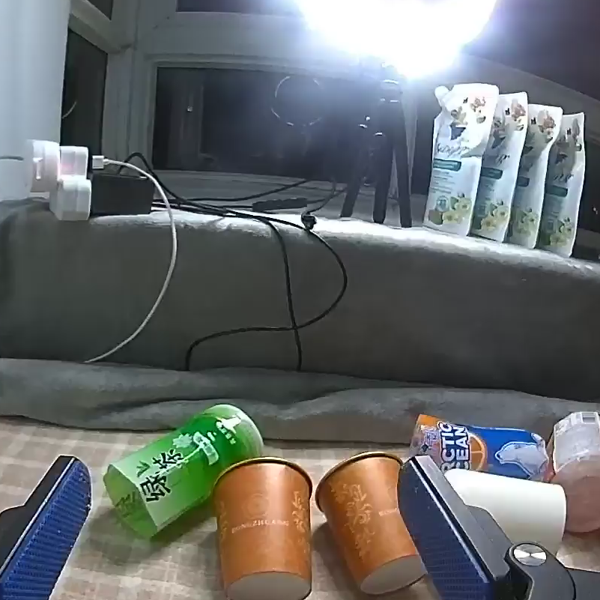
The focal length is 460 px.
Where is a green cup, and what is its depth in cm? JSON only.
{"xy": [179, 473], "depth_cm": 30.3}
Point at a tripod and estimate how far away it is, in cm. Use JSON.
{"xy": [386, 139], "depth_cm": 44.8}
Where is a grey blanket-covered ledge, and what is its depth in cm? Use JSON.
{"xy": [329, 290], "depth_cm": 42.8}
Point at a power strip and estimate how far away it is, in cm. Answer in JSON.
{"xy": [74, 185], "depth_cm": 38.9}
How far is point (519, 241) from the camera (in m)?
0.583
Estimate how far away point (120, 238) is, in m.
0.419
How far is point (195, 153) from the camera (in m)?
1.126
